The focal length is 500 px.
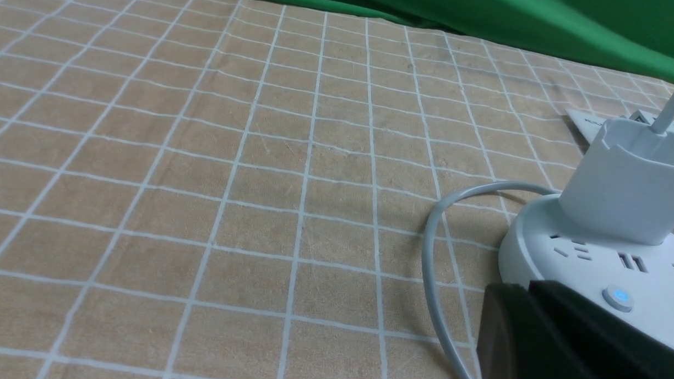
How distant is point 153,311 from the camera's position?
23.7cm

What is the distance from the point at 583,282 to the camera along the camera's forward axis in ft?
0.83

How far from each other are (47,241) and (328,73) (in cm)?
27.9

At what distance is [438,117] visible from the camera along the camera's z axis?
431mm

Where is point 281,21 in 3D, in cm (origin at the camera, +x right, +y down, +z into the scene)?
(-5.9, -17.8, 52.9)

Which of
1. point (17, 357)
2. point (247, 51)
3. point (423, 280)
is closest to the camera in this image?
point (17, 357)

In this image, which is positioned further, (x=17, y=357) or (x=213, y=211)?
(x=213, y=211)

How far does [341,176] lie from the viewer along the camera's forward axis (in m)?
0.34

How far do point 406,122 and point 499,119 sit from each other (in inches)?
3.63

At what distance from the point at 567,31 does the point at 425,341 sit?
1.515 ft

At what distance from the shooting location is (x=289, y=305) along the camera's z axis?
25.4 centimetres

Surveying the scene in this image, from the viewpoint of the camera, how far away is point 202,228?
0.933ft

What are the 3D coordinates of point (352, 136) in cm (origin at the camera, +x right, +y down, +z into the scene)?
(1.2, -4.1, 38.5)

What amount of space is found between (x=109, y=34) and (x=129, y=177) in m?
0.20

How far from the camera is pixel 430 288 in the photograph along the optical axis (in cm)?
27.2

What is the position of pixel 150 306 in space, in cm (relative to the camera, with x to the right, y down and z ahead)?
(-9.0, 5.6, 23.9)

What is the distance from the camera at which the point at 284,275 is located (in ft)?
0.88

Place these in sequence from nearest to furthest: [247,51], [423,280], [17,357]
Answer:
[17,357] < [423,280] < [247,51]

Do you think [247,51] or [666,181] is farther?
[247,51]

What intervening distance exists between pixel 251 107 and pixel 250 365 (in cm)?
22.2

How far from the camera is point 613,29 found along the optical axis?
1.878 feet

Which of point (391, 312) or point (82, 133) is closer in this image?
point (391, 312)

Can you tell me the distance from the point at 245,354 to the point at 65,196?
14.5 cm
